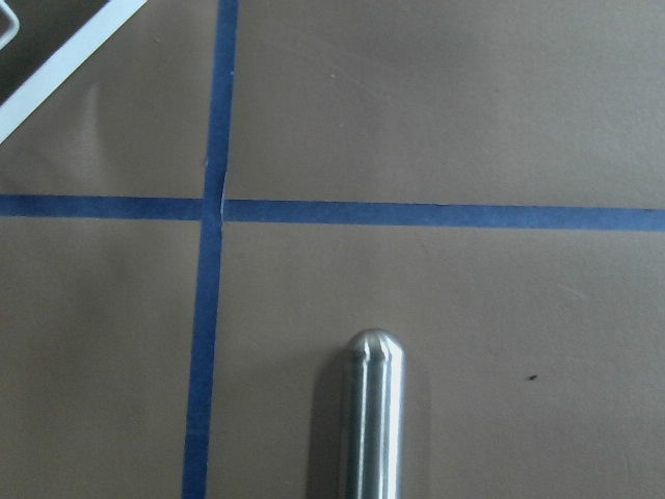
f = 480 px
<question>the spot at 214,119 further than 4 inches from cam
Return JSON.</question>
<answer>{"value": true}</answer>
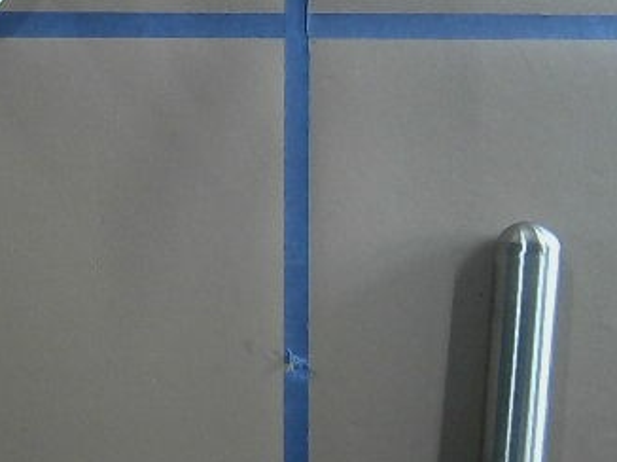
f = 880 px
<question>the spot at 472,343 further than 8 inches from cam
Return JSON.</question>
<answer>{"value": true}</answer>
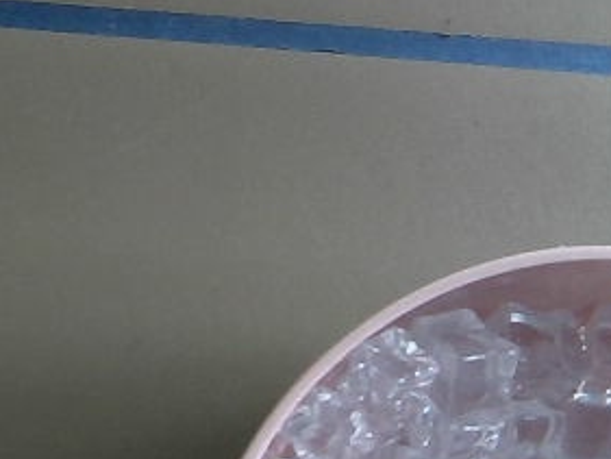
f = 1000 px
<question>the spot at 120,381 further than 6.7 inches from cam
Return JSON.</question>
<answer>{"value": true}</answer>
